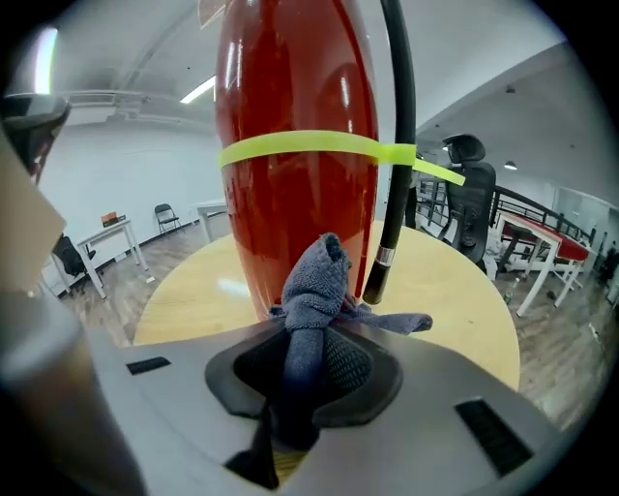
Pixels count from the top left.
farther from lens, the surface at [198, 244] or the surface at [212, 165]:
surface at [212, 165]
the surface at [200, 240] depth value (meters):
2.41
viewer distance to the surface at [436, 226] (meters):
2.19
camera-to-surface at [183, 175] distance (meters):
3.08
